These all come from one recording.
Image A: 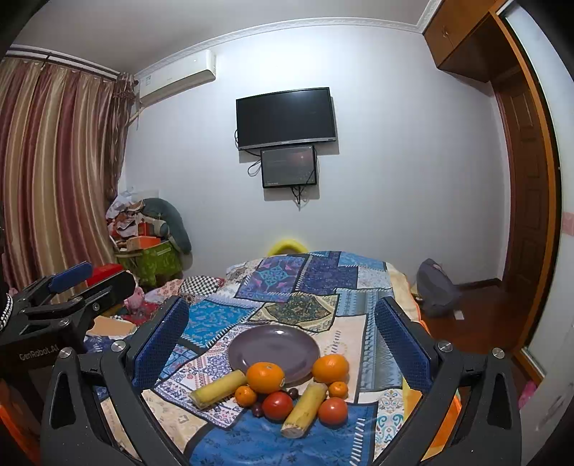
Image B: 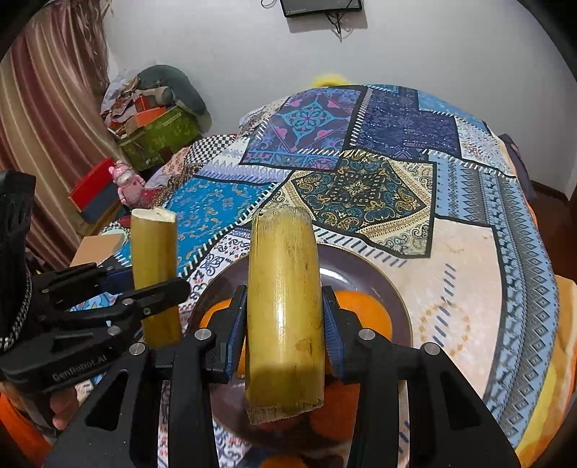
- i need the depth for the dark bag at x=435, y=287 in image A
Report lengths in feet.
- roughly 4.3 feet
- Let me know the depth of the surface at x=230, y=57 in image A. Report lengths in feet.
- roughly 4.8 feet
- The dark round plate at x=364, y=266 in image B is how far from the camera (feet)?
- roughly 0.7 feet
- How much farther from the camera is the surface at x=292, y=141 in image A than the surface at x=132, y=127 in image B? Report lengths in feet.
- 1.5 feet
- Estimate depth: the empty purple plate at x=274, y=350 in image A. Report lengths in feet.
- roughly 1.5 feet
